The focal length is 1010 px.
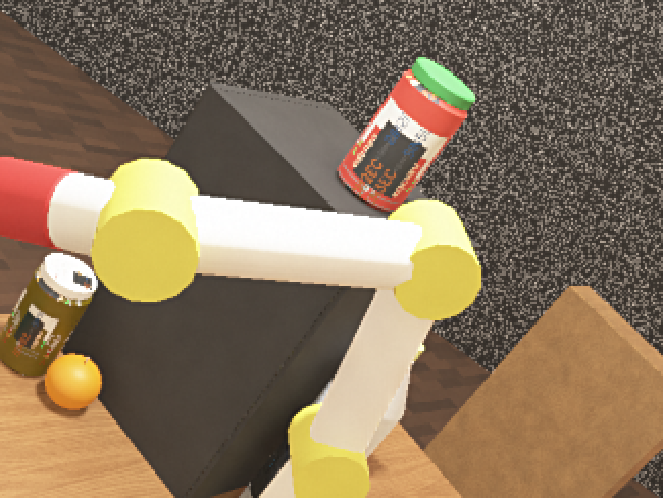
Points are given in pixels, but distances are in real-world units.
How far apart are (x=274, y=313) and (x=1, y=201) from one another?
37.3cm

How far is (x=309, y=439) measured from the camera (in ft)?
3.33

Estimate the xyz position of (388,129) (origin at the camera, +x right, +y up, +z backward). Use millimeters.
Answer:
(59, 123, -1068)

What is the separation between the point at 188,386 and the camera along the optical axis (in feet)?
3.75

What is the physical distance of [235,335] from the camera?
1.10 metres

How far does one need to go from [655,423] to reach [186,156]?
1.74 m

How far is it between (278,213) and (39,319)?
0.44 m

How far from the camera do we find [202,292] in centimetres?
112.9

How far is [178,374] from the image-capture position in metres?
1.15

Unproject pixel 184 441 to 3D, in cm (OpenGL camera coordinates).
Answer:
(-16.9, -22.1, -114.8)

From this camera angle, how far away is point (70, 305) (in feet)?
3.71

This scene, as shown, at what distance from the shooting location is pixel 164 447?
3.822 ft

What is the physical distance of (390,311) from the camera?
932 millimetres

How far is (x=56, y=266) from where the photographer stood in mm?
1139

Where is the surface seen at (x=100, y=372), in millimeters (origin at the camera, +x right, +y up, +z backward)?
(-281, -150, -1219)

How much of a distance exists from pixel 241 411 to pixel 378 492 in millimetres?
396
